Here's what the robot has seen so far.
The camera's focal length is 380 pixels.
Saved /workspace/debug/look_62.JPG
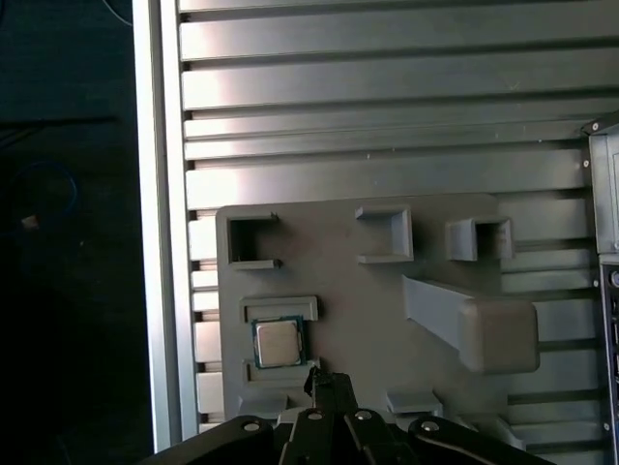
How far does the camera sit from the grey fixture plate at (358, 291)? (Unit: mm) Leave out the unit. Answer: 294
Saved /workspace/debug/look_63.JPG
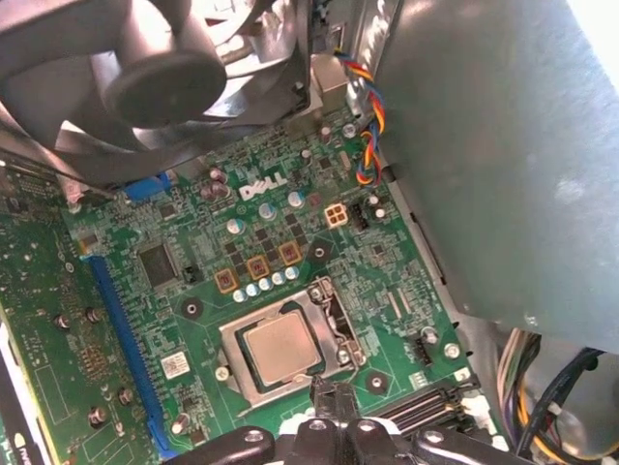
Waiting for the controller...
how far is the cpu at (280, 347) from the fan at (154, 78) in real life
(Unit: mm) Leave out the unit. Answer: 140
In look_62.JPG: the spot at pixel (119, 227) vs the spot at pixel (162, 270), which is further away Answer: spot at pixel (119, 227)
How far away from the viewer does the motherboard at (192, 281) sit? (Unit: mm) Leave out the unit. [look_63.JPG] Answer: 206
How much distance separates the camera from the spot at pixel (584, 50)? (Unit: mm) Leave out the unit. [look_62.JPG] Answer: 304
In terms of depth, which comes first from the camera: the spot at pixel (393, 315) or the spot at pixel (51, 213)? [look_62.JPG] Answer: spot at pixel (393, 315)
